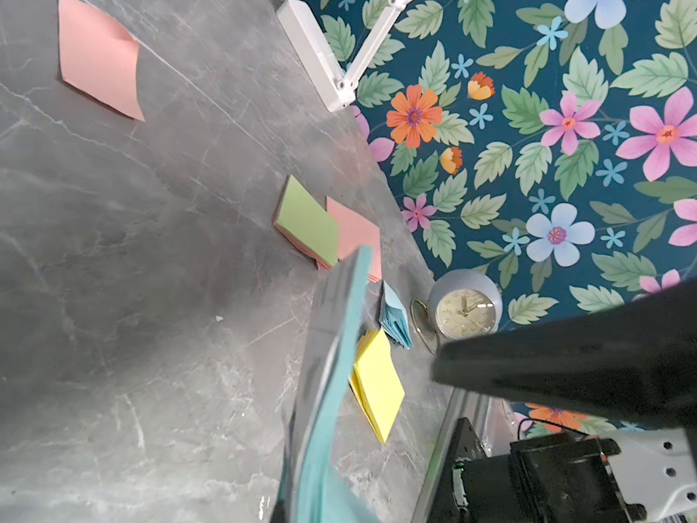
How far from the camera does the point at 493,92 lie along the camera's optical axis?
2.133 ft

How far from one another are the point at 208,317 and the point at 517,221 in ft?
1.822

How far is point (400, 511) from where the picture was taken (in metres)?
0.355

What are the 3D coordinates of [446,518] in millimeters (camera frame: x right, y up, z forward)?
(91, -229, 390)

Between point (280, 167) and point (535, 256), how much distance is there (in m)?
0.458

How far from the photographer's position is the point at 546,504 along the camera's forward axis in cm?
36.4

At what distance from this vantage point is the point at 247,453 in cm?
24.4

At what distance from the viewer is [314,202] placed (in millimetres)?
436

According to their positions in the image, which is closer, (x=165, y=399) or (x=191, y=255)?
(x=165, y=399)

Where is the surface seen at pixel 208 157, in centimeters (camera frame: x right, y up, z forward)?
(-11.4, 7.7, 32.6)

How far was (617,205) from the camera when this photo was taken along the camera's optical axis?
24.74 inches

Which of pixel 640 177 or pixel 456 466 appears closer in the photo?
pixel 456 466

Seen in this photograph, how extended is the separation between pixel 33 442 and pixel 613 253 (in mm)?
712

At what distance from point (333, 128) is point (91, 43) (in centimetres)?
34.0

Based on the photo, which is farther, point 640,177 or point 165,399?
point 640,177

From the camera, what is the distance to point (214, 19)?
16.57 inches

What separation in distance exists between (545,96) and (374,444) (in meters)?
0.521

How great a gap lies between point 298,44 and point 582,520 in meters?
0.578

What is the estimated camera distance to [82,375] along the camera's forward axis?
0.183m

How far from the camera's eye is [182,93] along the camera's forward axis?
0.331m

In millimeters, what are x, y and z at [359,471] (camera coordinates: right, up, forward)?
(7, -160, 328)

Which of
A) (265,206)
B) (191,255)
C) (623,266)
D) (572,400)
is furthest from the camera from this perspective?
(623,266)

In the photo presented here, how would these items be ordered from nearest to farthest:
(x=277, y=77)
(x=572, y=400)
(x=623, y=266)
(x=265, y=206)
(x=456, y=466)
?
(x=572, y=400) → (x=265, y=206) → (x=456, y=466) → (x=277, y=77) → (x=623, y=266)
